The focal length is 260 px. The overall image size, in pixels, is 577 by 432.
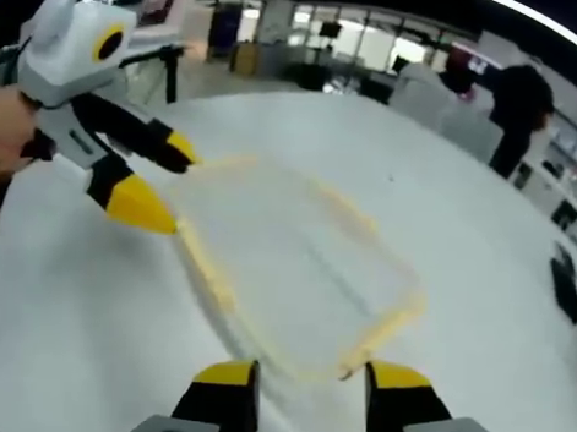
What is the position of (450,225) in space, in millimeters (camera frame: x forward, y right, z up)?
(325, 232, -8)

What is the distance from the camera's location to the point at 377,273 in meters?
0.23

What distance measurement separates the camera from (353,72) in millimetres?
4348

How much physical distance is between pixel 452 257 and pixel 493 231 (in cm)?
16.7

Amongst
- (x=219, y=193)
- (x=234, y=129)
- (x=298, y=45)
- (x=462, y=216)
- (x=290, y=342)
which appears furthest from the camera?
(x=298, y=45)

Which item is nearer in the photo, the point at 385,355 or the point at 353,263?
the point at 385,355

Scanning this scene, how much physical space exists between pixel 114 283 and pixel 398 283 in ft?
0.84

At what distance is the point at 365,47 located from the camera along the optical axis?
421.1cm

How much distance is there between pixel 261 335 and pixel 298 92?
804 mm

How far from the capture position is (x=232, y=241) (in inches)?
9.00

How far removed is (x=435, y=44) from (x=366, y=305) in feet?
16.76

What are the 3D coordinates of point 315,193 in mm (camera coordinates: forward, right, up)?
(311, 32, 27)

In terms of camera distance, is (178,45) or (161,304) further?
(178,45)

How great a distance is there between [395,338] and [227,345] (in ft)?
0.44

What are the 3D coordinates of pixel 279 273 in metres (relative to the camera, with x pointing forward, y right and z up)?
(0.207, -0.007, -0.046)

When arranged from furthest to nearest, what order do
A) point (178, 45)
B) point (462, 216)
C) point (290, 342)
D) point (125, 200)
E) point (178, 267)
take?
point (178, 45)
point (462, 216)
point (178, 267)
point (290, 342)
point (125, 200)

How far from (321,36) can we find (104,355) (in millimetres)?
5239

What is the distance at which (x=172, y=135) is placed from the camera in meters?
0.19

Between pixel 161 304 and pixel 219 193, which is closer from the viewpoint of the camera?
pixel 161 304

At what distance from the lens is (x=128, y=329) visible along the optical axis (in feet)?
0.50

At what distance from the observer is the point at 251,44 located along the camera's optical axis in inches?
162.89

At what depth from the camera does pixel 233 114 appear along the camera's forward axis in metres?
0.52

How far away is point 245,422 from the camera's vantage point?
57mm
